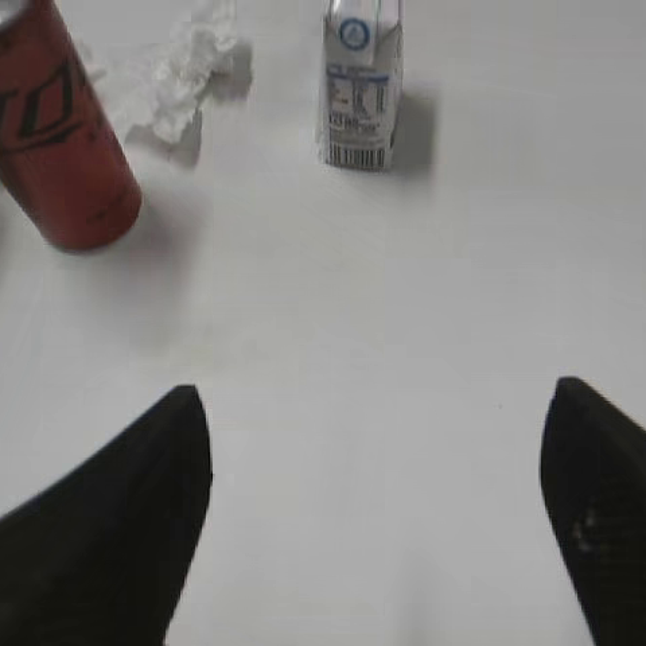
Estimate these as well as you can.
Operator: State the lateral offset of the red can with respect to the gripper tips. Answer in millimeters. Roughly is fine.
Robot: left: 131
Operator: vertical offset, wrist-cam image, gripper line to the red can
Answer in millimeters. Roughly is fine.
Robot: up: 34
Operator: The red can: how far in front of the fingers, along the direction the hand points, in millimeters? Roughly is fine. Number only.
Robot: 164
